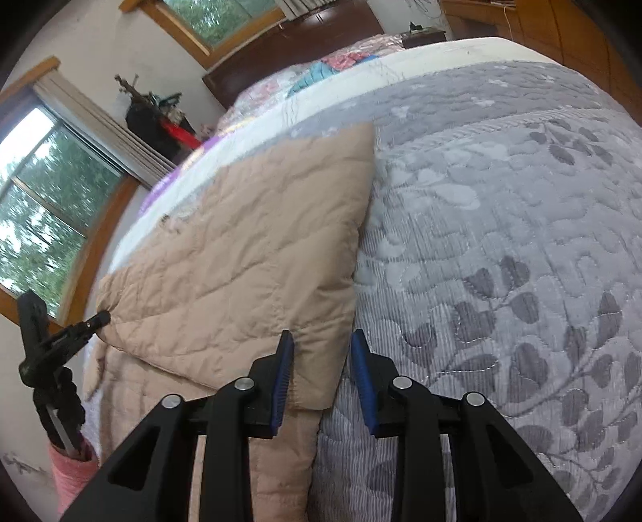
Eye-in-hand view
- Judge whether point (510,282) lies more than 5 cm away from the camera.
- Yes
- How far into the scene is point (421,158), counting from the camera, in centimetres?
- 16.7 cm
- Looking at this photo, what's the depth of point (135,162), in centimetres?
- 146.6 cm
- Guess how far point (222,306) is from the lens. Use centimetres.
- 17.6 cm
